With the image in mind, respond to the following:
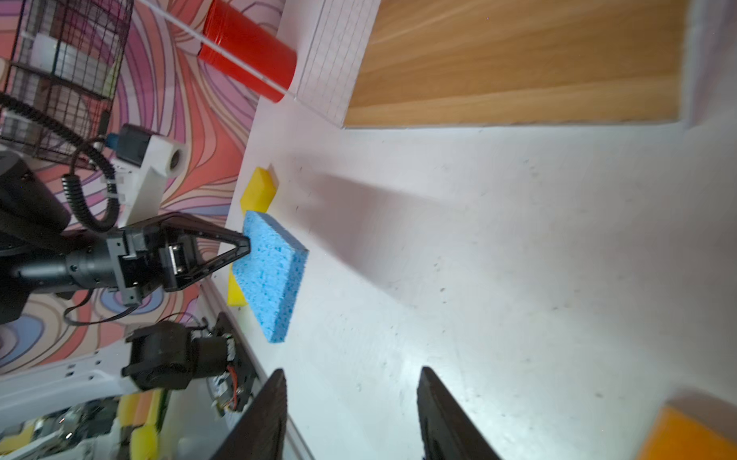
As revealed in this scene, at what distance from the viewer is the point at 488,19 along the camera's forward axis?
231 mm

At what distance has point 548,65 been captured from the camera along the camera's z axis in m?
0.193

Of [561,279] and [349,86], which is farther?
[349,86]

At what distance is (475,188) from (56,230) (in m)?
0.360

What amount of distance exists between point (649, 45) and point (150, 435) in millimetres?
1089

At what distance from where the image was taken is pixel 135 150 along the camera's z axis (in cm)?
22.1

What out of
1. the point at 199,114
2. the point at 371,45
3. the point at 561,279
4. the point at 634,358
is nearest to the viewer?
the point at 634,358

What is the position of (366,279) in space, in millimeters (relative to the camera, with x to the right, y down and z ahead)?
(-4, 49, 288)

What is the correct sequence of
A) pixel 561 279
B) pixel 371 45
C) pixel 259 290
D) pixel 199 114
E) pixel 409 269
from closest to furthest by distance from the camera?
pixel 561 279
pixel 259 290
pixel 409 269
pixel 371 45
pixel 199 114

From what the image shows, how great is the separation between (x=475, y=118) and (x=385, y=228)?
0.123 m

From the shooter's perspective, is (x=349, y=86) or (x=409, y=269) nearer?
(x=409, y=269)

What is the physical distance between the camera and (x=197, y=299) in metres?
0.702

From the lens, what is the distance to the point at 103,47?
477 millimetres

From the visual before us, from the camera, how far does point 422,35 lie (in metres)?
0.279

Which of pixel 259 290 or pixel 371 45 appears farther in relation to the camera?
pixel 371 45

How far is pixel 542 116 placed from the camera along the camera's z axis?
0.190 m

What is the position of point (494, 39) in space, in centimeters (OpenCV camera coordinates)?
(10.0, -14.3, 22.4)

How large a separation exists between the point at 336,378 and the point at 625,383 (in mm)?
233

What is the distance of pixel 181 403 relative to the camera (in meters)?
0.623

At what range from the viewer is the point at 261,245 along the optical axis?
9.43 inches

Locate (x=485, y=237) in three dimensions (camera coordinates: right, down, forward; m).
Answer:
(0.088, 0.006, 0.212)

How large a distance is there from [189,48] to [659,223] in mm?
802

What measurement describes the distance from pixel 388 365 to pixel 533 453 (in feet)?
0.375
